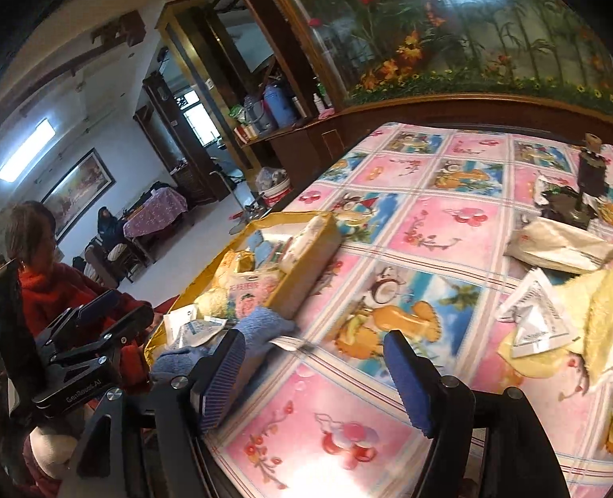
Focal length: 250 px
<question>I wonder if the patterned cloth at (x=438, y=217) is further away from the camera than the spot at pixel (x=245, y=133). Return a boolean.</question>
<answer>false</answer>
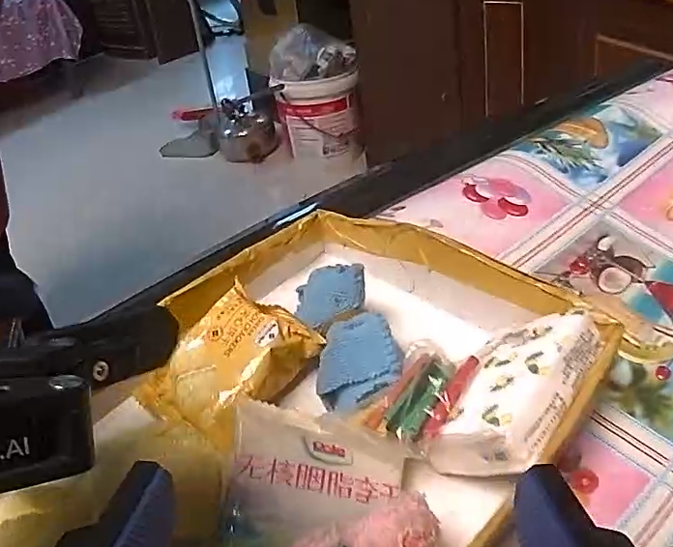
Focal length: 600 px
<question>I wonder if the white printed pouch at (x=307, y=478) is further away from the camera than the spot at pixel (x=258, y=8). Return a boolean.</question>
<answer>false</answer>
